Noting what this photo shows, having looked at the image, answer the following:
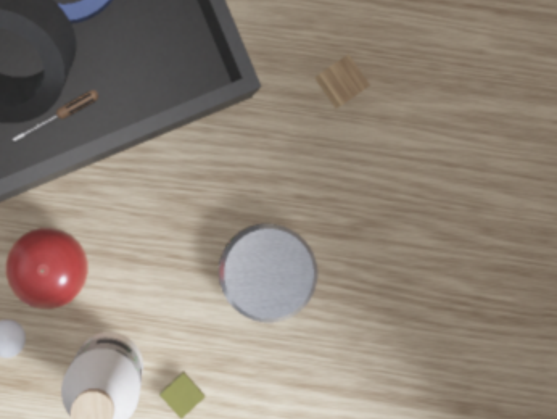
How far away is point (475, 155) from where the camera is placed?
1106 mm

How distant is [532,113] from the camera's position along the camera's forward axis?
1110 mm

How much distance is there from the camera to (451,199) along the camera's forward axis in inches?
43.51

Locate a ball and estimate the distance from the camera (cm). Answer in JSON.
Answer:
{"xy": [7, 339], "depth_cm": 104.0}

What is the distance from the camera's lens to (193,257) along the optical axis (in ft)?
3.562

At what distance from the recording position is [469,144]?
3.628 feet

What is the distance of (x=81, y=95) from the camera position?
1.064 m

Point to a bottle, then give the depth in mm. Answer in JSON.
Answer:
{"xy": [102, 382], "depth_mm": 892}
